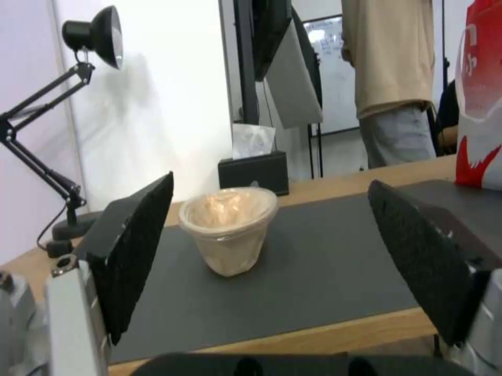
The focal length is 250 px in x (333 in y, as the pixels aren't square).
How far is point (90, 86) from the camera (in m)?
0.859
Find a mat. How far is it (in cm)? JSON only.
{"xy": [313, 271], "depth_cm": 34.6}
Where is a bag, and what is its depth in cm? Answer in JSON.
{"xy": [478, 104], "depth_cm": 47.1}
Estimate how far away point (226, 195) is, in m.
0.489
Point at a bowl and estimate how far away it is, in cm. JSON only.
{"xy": [228, 230], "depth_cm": 30.4}
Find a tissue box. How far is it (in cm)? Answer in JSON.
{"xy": [253, 172], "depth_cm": 73.1}
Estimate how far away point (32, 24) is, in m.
0.804
